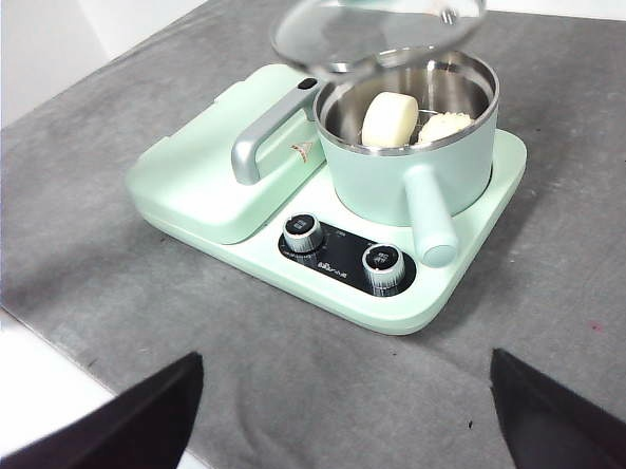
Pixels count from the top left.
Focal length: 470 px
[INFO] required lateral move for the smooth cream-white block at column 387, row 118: right
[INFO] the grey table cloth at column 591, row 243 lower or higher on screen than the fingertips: higher
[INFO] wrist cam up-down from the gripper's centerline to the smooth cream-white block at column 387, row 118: up: 1.2 inches
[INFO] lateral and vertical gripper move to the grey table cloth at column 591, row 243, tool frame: right: 8.9 inches / down: 3.2 inches
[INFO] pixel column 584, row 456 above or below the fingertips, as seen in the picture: below
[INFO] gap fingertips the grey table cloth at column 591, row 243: 15.5 inches
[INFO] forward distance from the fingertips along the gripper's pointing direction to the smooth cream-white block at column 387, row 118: 13.1 inches
